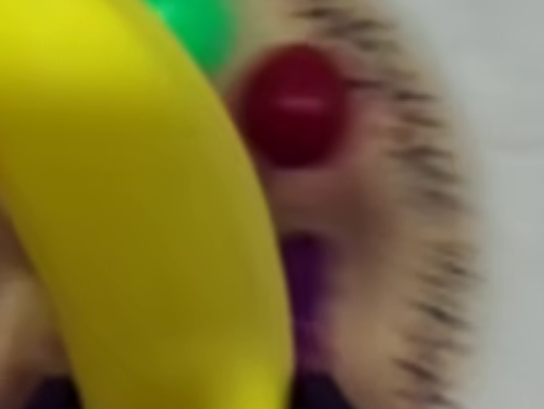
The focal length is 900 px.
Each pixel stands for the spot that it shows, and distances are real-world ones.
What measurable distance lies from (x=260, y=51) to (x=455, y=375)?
0.142 meters

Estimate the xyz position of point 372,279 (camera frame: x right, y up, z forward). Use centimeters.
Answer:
(3.7, -2.8, 32.9)

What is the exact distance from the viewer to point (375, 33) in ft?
1.142

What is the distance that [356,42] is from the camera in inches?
13.52

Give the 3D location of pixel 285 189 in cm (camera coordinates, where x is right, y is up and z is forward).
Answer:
(0.5, 0.5, 32.9)

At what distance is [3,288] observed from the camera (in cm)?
30.4

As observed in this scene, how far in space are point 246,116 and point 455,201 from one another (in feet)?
0.293

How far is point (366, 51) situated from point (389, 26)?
0.060 ft

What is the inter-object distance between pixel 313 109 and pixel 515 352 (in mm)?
132

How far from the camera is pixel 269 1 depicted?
338mm

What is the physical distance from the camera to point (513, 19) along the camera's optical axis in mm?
372

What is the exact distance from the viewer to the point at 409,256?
333mm

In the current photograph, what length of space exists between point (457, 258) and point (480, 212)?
0.081 ft

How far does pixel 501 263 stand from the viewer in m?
0.350

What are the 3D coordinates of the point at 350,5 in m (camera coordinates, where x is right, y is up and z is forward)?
(0.031, 0.079, 0.349)

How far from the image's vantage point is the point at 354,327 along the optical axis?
32.5 centimetres

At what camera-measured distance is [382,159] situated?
1.101 feet
